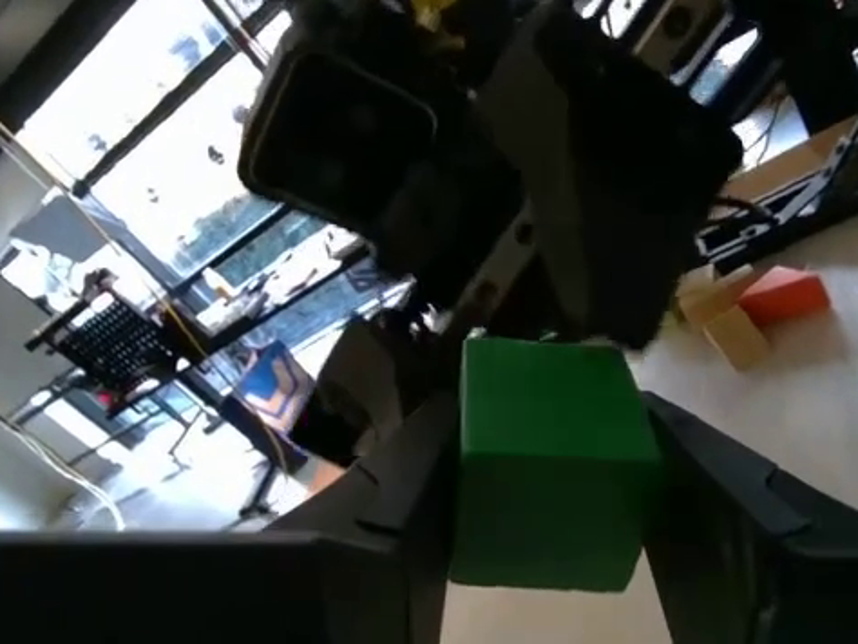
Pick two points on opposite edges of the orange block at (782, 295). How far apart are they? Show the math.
Actual size ≈ 4.1 cm
Edge pixels: (775, 266), (789, 319)
Apparent size = √((789 - 775)² + (319 - 266)²) = 55 px
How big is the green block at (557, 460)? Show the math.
Actual size ≈ 4.0 cm
Edge pixels: (550, 589), (565, 344)
Apparent size = √((565 - 550)² + (589 - 344)²) = 245 px
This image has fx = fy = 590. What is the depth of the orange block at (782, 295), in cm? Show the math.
Distance from the camera = focal length · actual size / apparent size = 590 · 4.1 / 55 = 44.0 cm
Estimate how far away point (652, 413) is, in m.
0.093
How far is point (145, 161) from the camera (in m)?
3.210
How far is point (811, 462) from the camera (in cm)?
34.2
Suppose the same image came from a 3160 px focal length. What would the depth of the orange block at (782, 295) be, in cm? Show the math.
Distance from the camera = focal length · actual size / apparent size = 3160 · 4.1 / 55 = 235.6 cm
